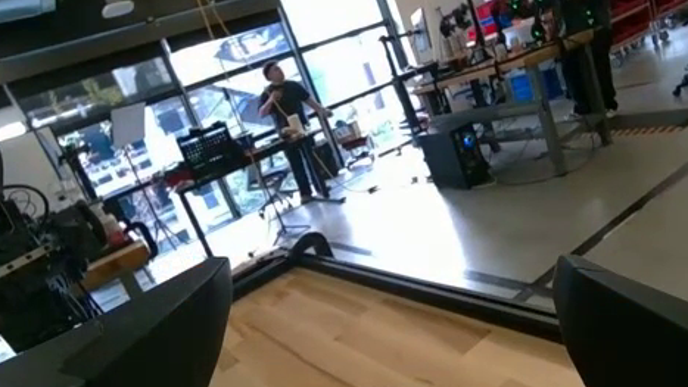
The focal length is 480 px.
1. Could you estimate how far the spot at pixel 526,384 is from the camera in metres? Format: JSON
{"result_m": 0.36}
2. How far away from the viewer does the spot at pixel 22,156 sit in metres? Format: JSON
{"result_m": 4.58}
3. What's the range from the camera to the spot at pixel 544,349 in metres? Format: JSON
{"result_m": 0.39}
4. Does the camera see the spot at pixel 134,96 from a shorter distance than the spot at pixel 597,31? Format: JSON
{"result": false}
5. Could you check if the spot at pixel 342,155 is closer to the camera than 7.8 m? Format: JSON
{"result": true}
